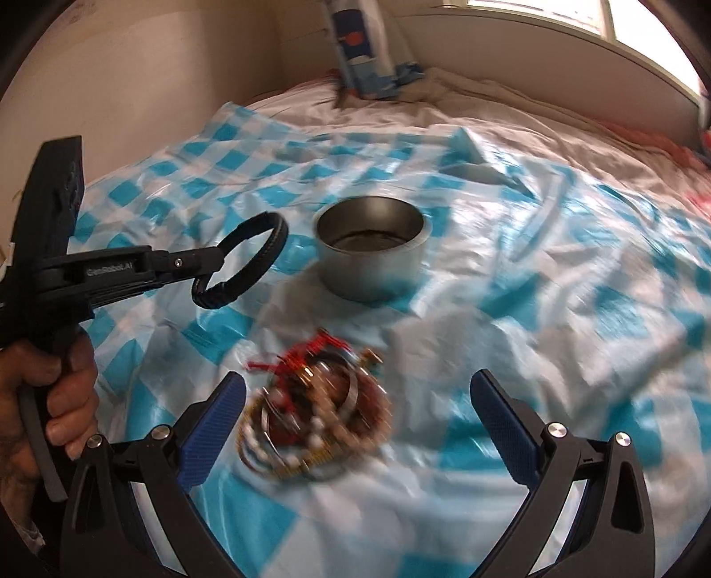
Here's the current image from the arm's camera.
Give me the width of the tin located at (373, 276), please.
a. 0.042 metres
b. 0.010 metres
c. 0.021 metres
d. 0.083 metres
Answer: d
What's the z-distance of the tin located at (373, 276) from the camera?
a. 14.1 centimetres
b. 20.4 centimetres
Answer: b
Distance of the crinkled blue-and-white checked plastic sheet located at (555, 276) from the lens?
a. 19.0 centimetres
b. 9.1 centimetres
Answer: a
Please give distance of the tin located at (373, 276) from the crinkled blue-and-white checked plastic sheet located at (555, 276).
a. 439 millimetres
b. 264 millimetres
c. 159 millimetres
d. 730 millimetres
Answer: c
